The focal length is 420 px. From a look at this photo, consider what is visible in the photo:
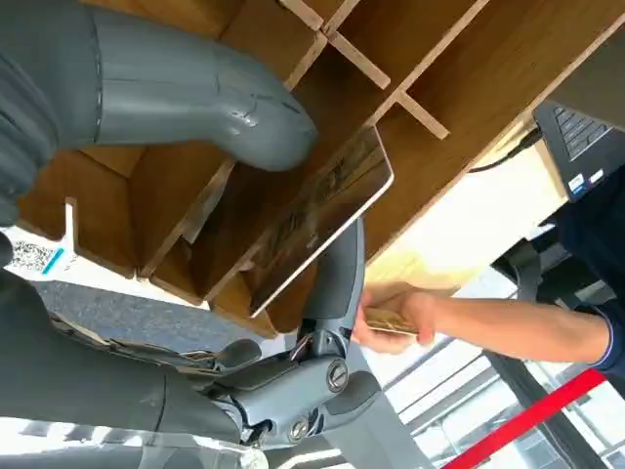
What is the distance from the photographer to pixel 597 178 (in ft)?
1.407

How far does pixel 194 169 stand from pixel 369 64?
0.205 ft

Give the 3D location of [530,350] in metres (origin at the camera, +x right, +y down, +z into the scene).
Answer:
(0.251, 0.134, 0.487)

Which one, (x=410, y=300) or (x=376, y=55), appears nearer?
(x=376, y=55)

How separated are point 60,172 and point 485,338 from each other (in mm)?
462

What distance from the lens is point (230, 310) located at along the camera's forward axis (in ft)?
0.507

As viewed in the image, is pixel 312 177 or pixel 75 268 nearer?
pixel 312 177

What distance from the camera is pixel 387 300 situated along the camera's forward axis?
1.530 ft

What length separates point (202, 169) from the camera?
0.130m

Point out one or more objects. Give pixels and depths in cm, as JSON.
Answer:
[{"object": "card", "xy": [321, 220], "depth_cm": 11.6}]

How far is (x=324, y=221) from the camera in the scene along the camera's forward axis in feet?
0.375

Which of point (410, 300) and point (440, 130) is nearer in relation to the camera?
point (440, 130)

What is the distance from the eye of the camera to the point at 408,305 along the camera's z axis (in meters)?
0.461

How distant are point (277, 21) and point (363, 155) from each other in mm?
48

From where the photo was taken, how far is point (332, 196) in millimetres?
117

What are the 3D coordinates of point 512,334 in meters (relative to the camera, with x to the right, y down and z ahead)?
(0.226, 0.114, 0.479)

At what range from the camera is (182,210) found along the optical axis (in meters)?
0.132

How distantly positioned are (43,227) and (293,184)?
0.079m
